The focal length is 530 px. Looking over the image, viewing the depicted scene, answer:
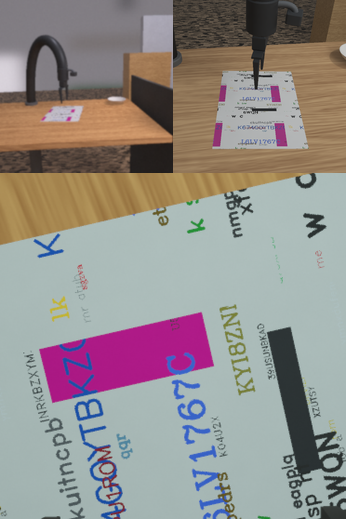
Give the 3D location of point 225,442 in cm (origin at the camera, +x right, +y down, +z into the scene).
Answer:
(2.3, 4.1, 22.7)

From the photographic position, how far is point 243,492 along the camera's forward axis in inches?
9.00

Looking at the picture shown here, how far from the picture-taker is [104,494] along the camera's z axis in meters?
0.232

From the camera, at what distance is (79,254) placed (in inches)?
8.78

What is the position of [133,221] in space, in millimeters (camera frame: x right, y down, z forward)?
(-16, -52, 221)

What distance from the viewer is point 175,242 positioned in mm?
220

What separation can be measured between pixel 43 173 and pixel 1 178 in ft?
0.059

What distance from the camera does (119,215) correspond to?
221 mm

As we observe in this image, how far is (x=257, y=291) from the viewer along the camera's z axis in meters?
0.221

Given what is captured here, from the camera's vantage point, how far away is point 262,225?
0.218 m

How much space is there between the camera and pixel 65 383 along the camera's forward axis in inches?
8.99

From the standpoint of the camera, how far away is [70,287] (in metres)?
0.224

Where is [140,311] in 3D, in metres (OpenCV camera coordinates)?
(-0.014, -0.014, 0.224)
